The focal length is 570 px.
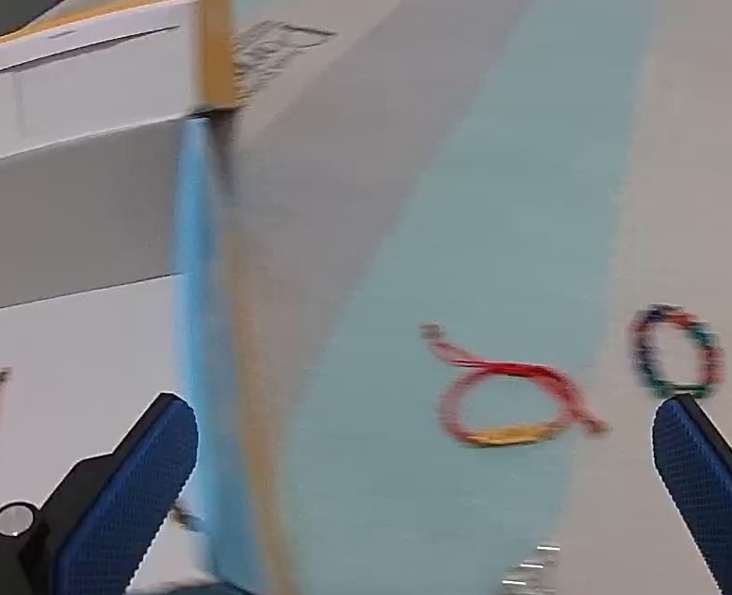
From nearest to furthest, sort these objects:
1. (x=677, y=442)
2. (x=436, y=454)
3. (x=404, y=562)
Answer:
1. (x=677, y=442)
2. (x=404, y=562)
3. (x=436, y=454)

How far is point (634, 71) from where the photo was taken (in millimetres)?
508

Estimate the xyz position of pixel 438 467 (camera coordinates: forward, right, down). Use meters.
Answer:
(0.284, 0.036, 0.088)

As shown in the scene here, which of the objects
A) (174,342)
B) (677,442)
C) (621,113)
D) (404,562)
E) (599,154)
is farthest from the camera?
(621,113)

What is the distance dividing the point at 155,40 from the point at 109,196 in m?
0.236

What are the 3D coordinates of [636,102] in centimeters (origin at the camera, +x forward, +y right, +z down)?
(47.5, 25.7, -18.4)

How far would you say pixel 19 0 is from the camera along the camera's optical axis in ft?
2.388

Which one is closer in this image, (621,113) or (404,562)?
(404,562)

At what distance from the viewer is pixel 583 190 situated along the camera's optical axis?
1.315 feet

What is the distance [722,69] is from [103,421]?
68.2 cm

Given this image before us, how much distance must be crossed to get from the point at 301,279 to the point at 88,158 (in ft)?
0.501

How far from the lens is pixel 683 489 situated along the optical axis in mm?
92

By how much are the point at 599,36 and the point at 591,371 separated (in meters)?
0.438

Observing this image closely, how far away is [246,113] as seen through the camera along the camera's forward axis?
48.5cm

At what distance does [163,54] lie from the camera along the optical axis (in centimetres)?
46.8

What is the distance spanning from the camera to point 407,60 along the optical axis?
52.9 cm

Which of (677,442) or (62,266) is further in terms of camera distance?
(62,266)

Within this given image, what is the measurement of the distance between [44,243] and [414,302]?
0.242 m

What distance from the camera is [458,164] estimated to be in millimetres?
424

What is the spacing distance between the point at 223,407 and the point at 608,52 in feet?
1.779

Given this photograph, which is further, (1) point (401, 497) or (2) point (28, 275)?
(2) point (28, 275)

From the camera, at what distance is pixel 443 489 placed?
0.910 ft

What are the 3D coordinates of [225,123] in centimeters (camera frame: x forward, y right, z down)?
(47.6, -12.7, -15.1)
